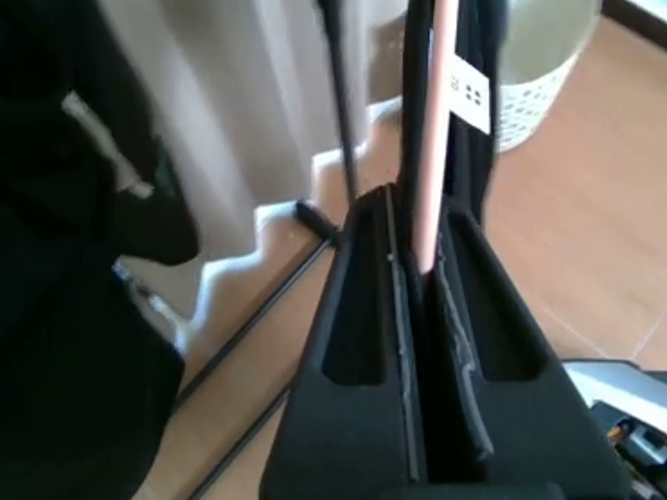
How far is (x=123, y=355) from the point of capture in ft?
1.719

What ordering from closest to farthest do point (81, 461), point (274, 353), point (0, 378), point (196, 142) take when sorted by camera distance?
point (0, 378), point (81, 461), point (196, 142), point (274, 353)

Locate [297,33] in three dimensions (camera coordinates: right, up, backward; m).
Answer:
(-0.063, 0.377, -1.006)

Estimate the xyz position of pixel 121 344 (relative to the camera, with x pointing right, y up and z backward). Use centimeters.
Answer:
(-18.7, -8.3, -52.5)

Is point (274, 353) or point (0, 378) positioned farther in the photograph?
point (274, 353)

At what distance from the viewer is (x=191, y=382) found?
128.9 centimetres

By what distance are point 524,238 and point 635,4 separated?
0.731 metres

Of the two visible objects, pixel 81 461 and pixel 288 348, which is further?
pixel 288 348

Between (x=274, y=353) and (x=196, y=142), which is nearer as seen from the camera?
(x=196, y=142)

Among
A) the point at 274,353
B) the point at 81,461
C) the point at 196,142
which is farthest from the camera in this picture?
the point at 274,353

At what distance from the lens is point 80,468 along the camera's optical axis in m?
0.491

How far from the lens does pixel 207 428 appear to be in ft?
4.146

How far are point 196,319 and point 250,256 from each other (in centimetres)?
19.1

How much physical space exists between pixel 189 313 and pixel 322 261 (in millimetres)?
323

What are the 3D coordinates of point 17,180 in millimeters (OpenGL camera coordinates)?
(-194, 43, -365)

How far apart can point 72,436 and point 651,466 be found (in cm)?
97.8

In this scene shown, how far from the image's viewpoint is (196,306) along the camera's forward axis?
4.389 ft

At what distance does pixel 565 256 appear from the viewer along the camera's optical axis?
134.7 cm

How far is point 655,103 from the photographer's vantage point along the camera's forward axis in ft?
4.871

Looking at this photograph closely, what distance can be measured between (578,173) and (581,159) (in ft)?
0.145

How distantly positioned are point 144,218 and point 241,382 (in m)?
0.786

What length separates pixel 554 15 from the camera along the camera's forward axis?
1.322 meters

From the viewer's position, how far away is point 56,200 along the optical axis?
393 millimetres
